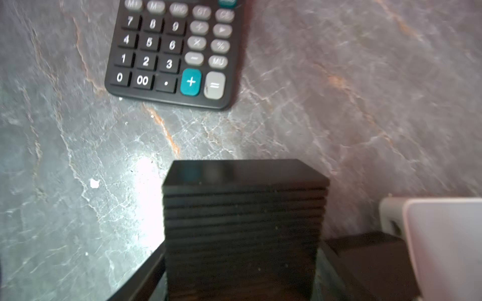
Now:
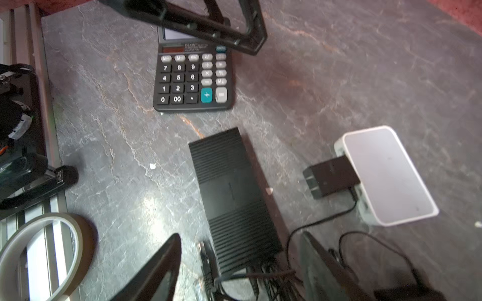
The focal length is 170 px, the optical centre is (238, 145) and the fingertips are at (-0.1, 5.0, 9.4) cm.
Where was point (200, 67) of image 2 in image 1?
[187, 30]
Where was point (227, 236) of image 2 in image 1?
out of view
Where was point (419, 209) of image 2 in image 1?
out of view
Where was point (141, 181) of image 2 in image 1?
[74, 206]
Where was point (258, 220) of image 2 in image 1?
out of view
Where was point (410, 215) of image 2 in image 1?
out of view
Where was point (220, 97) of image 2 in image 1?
[212, 89]
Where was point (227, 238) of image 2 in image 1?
out of view
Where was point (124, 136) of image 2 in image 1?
[59, 125]
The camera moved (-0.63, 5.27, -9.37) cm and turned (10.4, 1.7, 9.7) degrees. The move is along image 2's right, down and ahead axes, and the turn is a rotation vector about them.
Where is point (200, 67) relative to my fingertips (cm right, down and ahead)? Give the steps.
Match in image 1: (187, 30)
Lens distortion: small
Corrected for the turn = (187, 30) rotated by (-10.4, -1.7, -9.7) degrees = (172, 79)
Shift in x = 172 - 200 = -28 px
Pixels from centre = 172 - 238 = -66 px
Depth = (focal length · move right - pixels from centre · move ahead) / shift = (170 · (-0.63) - (-66) · (-9.37)) / (-28) = (-107.1 - 618.42) / (-28) = -725.52 / (-28) = 25.9 cm
Right of the camera ≈ -5.7 cm
Down from the camera ≈ -11.2 cm
From the fingertips = (right, down, depth) - fingertips = (-5.7, -11.2, 25.9) - (-0.1, 5.0, 9.4) = (-5.6, -16.2, 16.5) cm
Between the fingers? no
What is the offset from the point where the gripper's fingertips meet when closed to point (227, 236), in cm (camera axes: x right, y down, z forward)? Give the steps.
Match in image 1: out of view, so can't triangulate
Depth ≈ 17.4 cm
Right of the camera ≈ -1.1 cm
Down from the camera ≈ 8.7 cm
From the fingertips = (right, down, depth) - fingertips = (-1.1, 8.7, 17.4) - (-0.1, 5.0, 9.4) = (-1.0, 3.7, 8.0) cm
Between the fingers? no
